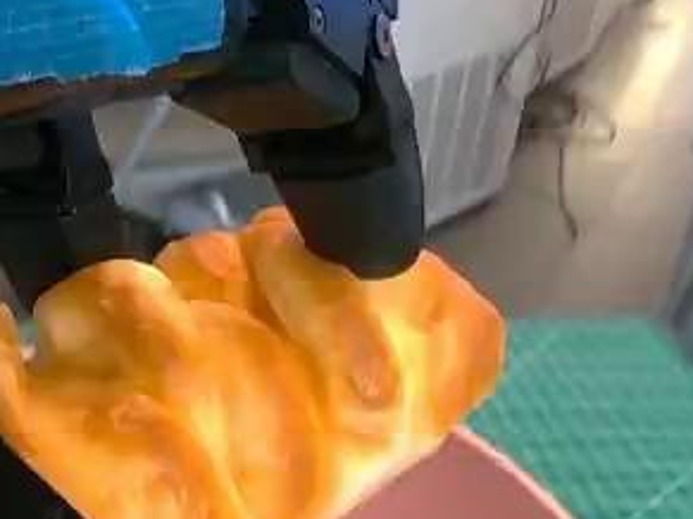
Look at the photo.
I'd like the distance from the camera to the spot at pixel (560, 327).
I'd estimate 0.48 metres.

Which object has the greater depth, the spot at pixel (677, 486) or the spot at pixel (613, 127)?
The more distant is the spot at pixel (613, 127).

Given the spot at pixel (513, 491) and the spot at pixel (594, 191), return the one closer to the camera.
The spot at pixel (513, 491) is the nearer one.

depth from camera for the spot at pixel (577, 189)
1.97 metres, roughly.

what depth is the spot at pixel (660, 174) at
The depth is 2.10 metres.

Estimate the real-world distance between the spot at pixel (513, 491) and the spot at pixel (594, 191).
I get 1.80 metres.

